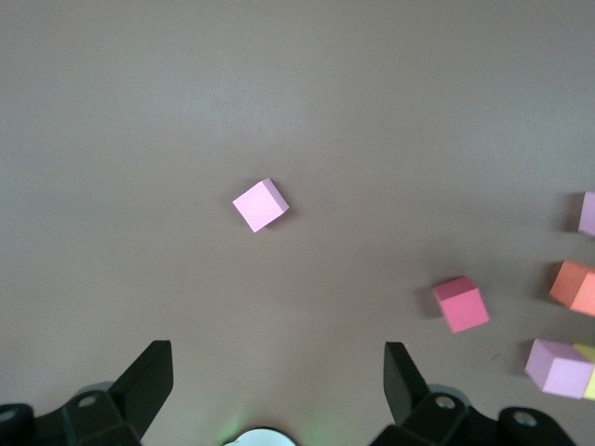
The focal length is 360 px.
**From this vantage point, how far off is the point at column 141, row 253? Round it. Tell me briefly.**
0.68 metres from the camera.

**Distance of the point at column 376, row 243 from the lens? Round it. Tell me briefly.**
About 0.62 metres from the camera.

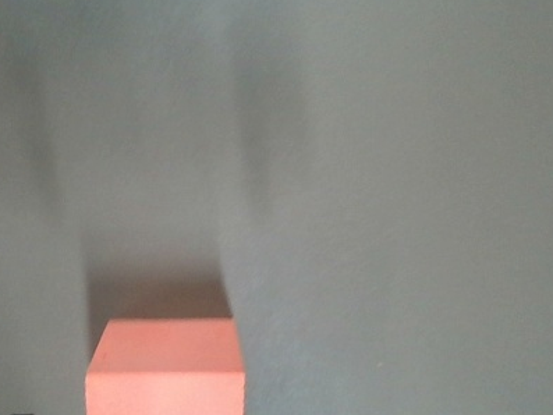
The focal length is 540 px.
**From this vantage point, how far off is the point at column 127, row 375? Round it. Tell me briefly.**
0.20 metres from the camera.

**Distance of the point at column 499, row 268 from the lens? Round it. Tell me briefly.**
About 0.28 metres from the camera.

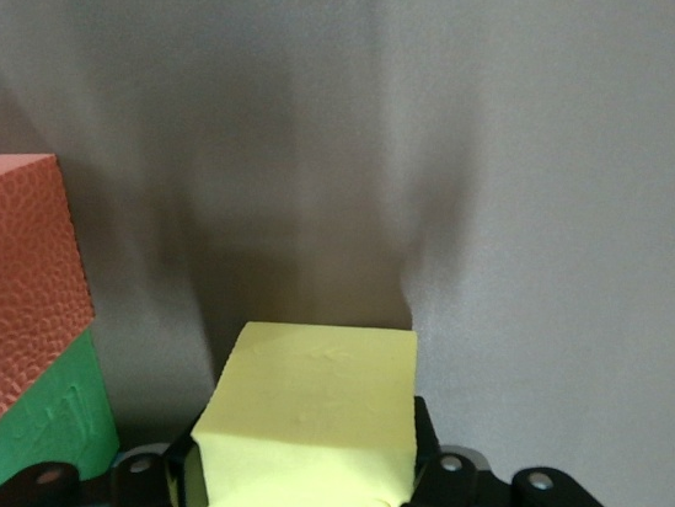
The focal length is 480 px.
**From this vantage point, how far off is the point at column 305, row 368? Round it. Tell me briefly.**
0.14 metres from the camera.

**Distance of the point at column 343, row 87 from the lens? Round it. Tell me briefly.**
About 0.14 metres from the camera.

